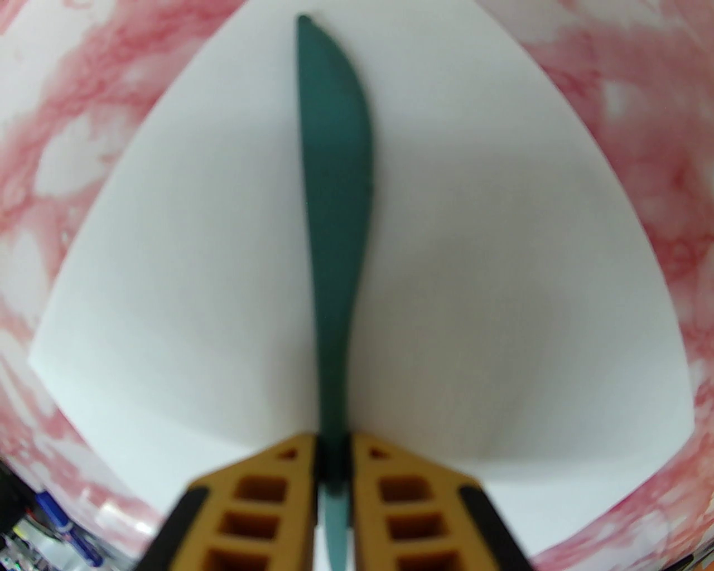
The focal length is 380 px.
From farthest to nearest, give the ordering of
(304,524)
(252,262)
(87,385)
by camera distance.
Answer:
1. (87,385)
2. (252,262)
3. (304,524)

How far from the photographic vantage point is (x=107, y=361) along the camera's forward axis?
0.103 meters

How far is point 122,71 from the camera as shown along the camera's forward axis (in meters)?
0.078

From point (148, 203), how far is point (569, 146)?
101 millimetres

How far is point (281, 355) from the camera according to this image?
89 mm

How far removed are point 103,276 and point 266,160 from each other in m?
0.062

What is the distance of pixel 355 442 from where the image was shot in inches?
3.19

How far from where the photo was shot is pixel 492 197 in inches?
2.81

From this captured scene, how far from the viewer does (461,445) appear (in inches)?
3.47

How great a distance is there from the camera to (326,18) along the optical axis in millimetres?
67

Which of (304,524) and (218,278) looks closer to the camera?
(304,524)

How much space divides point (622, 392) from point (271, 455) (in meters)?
0.097

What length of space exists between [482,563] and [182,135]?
0.104 metres

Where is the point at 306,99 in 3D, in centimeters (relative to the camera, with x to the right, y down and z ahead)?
(-0.6, -3.4, 6.9)

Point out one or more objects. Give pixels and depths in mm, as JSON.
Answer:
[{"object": "napkin", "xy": [502, 279], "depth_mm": 75}, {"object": "dark teal knife", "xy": [334, 168], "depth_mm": 72}]

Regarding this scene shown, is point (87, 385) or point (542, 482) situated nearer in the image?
point (542, 482)

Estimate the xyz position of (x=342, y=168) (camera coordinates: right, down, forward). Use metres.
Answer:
(0.002, -0.020, 0.072)

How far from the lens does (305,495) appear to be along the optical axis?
6.1 cm
